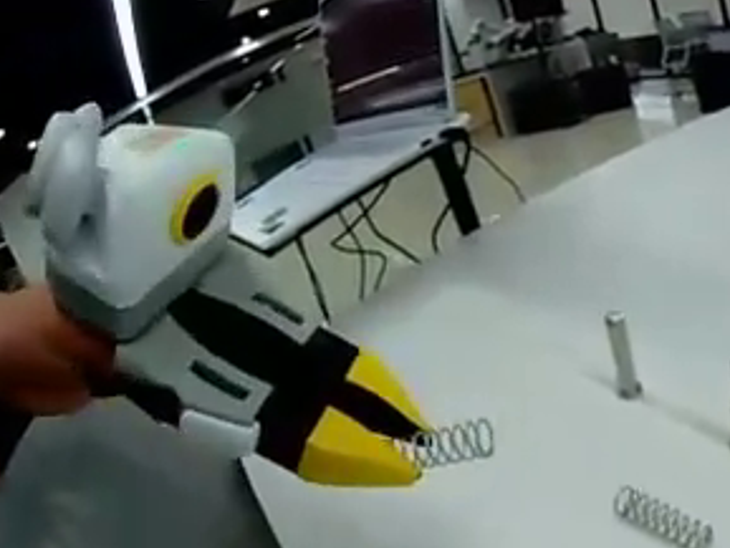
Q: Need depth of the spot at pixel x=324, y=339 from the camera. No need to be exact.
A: 0.23 m.
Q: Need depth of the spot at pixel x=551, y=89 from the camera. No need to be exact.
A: 4.80 m.
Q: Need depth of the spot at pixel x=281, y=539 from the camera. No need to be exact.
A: 0.33 m.
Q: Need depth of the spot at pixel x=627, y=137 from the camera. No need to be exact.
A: 3.69 m.
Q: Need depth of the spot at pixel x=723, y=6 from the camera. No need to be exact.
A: 4.38 m.
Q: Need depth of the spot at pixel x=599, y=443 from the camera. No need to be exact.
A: 0.27 m.
